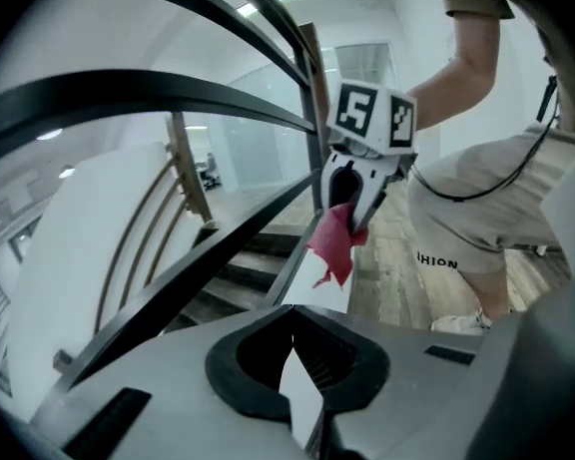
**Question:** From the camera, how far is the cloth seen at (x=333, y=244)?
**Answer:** Looks like 20 cm.

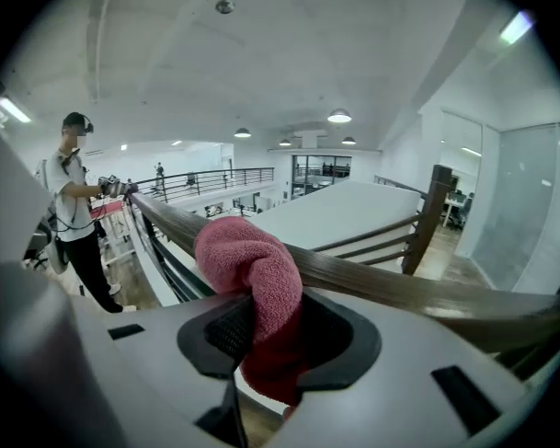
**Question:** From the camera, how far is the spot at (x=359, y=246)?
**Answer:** Looks like 157 cm.

